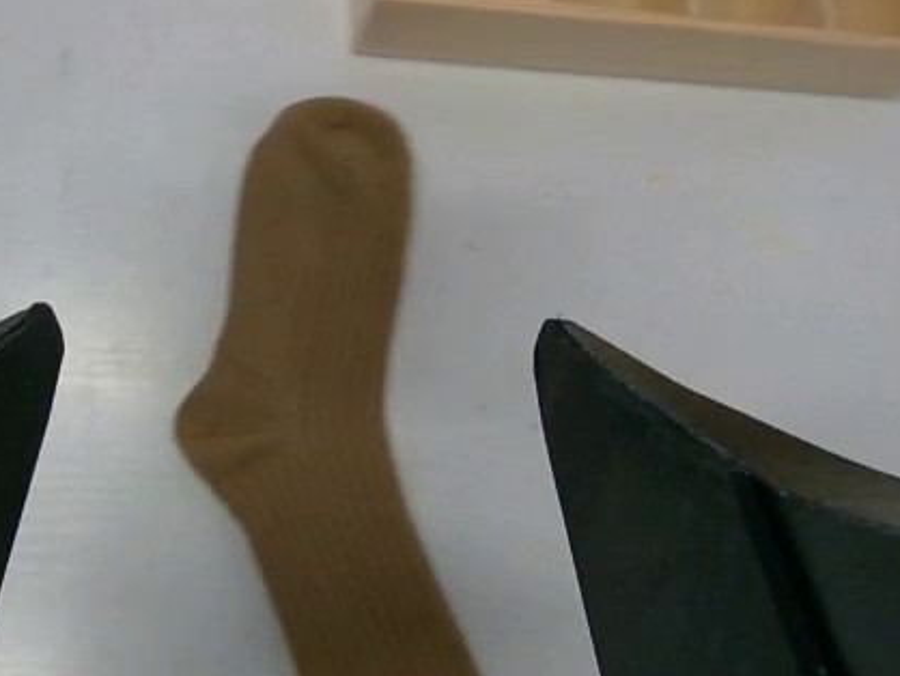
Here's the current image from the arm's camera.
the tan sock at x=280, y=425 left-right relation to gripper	Left
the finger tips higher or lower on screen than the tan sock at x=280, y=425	Higher
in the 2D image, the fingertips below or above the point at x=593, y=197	Below
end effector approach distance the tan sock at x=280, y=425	8.6 cm
